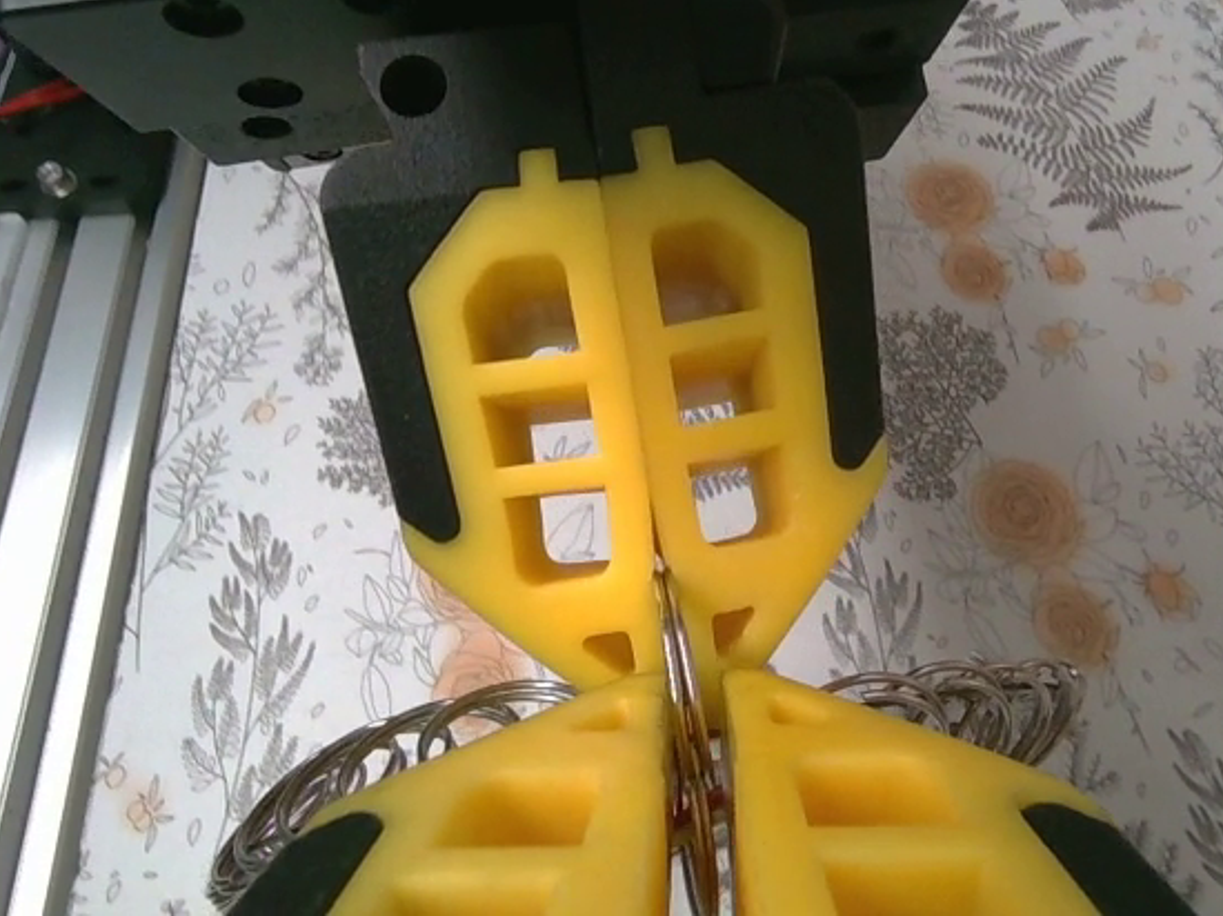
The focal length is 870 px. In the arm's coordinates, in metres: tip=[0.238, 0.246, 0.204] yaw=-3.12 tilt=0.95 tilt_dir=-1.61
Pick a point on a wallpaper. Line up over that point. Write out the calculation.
Wallpaper: at (1135, 198)
Spot straight below the gripper: (643, 810)
Error right in the image ≈ 0.218 m
Error up in the image ≈ 0.243 m
Image right, in the arm's axes = (cos(yaw), sin(yaw)) = (cos(-3.12), sin(-3.12)) = (-1.000, -0.022)
Image up, in the arm's axes = (-sin(yaw), cos(yaw)) = (0.022, -1.000)
Move = error right × image right + error up × image up = 0.218 × (-1.000, -0.022) + 0.243 × (0.022, -1.000) = (-0.213, -0.248) m
Goal = tip + move = (0.238, 0.246) + (-0.213, -0.248) = (0.025, -0.002) m
Length of the move = √((-0.213)² + (-0.248)²) = 0.327 m
Lined up already (within 0.02 m)? 0.327 ≥ 0.02, so no
